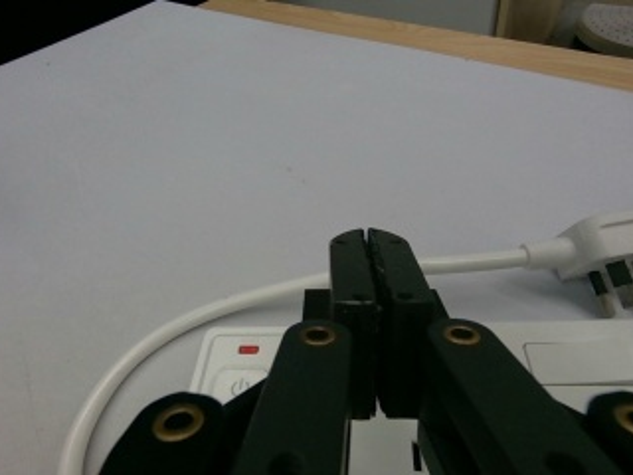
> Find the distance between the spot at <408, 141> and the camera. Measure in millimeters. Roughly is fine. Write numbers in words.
Two hundred fifty-eight millimetres.
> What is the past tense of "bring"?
Brought.
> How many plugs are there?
There is one plug.
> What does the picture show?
A black gripper is above a white power strip with a cable and plug, on a pale tabletop with a wooden edge behind.
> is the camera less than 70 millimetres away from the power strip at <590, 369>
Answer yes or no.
No.
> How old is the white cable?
Can't tell from the photo.
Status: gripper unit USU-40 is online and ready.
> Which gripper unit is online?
Gripper unit USU-40 is online.
